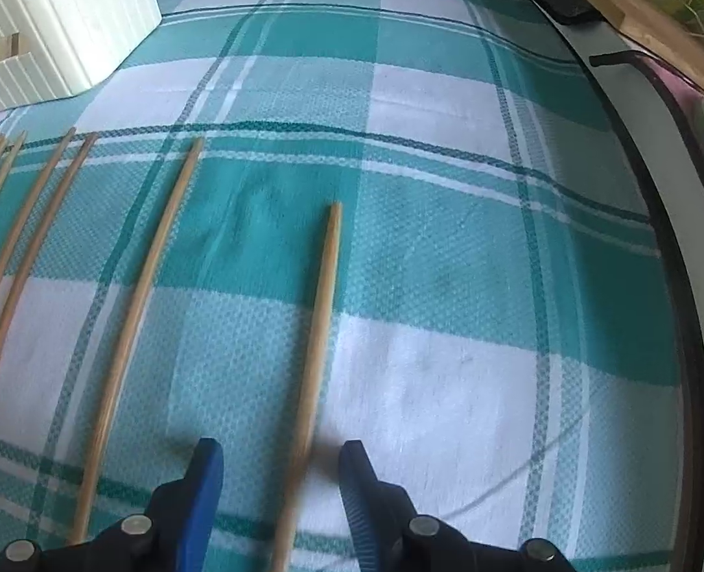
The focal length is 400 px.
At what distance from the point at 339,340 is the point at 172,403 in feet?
0.205

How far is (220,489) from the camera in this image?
107 mm

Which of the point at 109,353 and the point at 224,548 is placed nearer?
the point at 224,548

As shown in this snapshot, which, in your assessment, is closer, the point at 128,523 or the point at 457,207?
the point at 128,523

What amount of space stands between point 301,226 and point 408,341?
0.062 m

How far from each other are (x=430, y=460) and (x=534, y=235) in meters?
0.110

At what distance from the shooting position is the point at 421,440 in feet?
0.408

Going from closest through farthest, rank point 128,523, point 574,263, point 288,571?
1. point 128,523
2. point 288,571
3. point 574,263

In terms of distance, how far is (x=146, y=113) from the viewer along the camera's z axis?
19.4 centimetres

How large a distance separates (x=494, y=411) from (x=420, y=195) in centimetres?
9.4

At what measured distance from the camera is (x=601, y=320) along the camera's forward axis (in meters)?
0.154

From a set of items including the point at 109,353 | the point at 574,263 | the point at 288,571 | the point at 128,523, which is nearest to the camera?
the point at 128,523

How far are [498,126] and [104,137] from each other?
0.222m

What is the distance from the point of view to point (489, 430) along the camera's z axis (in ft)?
0.418

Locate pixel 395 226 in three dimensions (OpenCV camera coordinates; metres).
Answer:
(0.018, -0.025, 0.164)

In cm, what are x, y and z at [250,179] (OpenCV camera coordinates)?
(-4.4, -4.8, 17.0)

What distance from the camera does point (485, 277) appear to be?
0.512 feet

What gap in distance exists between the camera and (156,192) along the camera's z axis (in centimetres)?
16.5

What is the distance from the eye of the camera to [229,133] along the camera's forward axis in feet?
0.607

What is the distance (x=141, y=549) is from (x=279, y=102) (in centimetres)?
20.9

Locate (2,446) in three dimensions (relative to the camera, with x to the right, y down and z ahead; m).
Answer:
(-0.139, 0.061, 0.104)

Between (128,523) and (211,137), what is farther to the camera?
(211,137)

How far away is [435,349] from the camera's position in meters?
0.140
